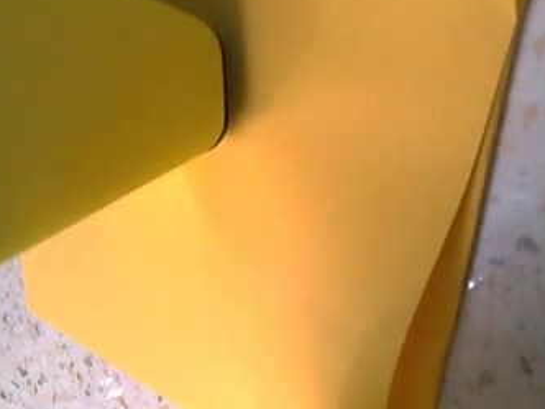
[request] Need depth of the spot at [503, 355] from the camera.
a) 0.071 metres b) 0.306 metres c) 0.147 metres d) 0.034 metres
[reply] a) 0.071 metres
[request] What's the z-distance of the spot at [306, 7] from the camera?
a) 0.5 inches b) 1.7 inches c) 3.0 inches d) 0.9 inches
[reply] c) 3.0 inches
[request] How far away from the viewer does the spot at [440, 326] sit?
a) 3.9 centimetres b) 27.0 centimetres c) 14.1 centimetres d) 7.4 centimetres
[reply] d) 7.4 centimetres
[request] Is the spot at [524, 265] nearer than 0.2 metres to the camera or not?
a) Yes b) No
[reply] a) Yes
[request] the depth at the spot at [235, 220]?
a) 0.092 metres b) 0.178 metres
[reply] a) 0.092 metres
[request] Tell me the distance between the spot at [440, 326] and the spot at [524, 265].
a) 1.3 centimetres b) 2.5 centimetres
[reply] a) 1.3 centimetres
